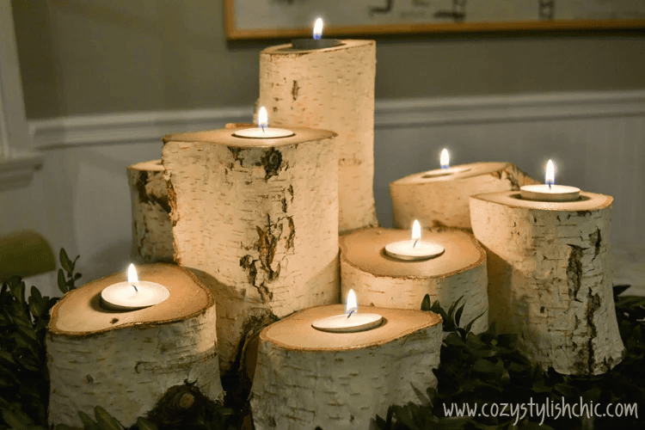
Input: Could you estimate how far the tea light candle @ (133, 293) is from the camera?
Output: About 52.6 centimeters.
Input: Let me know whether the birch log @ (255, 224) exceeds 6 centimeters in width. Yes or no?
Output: yes
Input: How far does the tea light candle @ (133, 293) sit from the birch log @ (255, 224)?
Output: They're about 8.0 centimeters apart.
